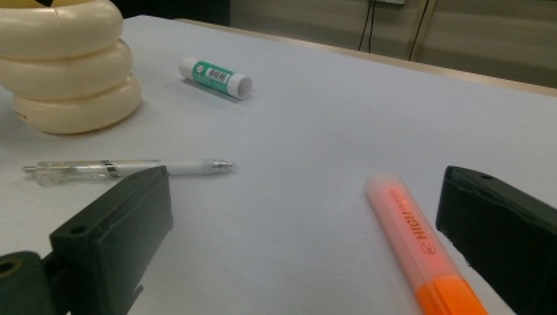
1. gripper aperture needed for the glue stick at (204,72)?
The width across the glue stick at (204,72) works out to 2 cm.
